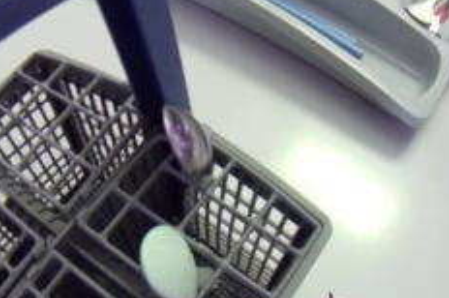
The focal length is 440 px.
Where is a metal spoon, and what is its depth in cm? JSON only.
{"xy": [180, 130], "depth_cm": 13.0}
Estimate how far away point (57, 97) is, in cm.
16.9
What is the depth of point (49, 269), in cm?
14.0
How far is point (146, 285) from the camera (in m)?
0.138
